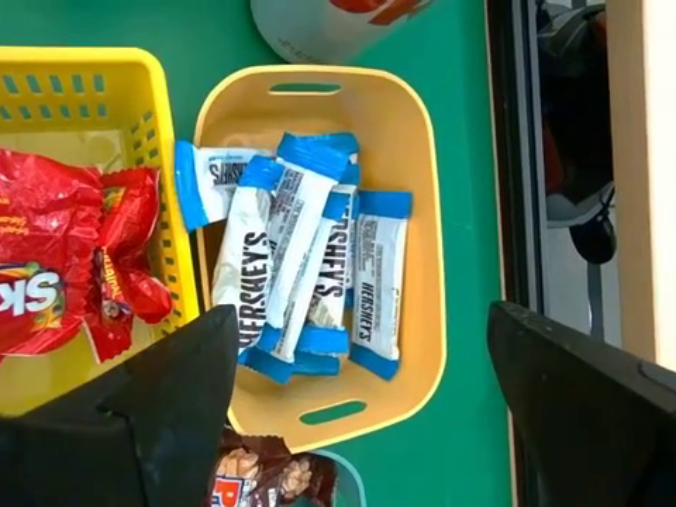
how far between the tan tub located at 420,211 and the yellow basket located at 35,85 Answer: I'd say 16.2 cm.
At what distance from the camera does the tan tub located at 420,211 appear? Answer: The depth is 21.8 cm.
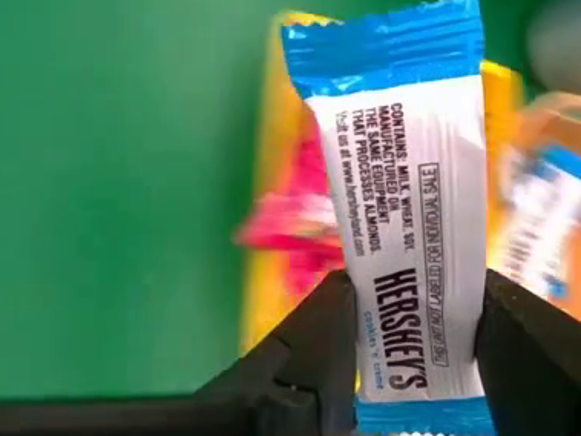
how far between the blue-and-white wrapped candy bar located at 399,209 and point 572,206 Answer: I'd say 21.6 cm.
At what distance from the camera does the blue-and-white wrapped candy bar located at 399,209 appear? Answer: The depth is 8.8 cm.
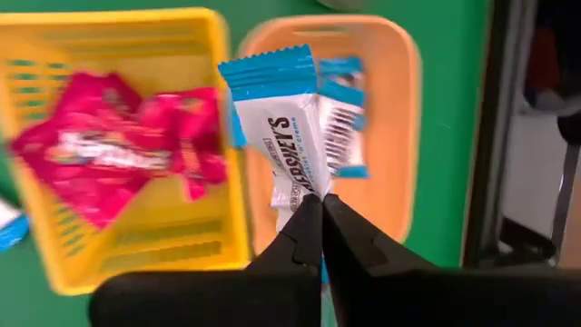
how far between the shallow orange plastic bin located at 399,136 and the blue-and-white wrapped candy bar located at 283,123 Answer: I'd say 12.5 cm.
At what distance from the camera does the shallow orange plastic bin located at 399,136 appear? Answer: The depth is 19.7 cm.
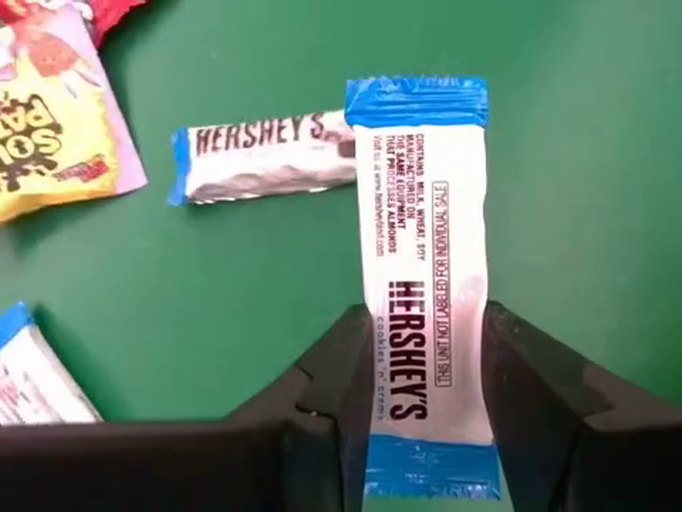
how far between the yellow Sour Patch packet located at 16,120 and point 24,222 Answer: I'd say 4.1 cm.
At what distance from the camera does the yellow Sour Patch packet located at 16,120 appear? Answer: The depth is 18.8 cm.
